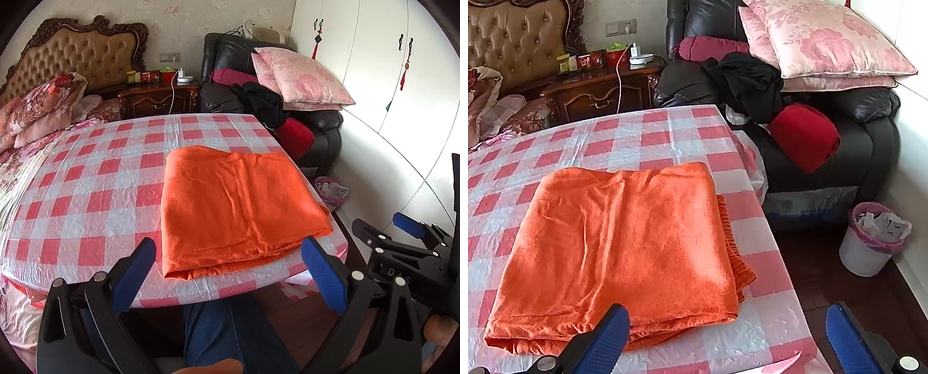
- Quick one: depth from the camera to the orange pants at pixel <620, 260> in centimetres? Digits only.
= 27.6
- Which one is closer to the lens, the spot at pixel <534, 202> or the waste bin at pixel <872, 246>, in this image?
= spot at pixel <534, 202>
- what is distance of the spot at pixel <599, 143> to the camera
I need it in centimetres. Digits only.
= 54.8
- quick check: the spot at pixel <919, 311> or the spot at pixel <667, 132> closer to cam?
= spot at pixel <667, 132>
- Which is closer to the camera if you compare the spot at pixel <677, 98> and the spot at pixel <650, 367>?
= spot at pixel <650, 367>
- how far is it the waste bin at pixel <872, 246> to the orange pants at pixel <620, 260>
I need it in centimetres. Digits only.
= 86.8
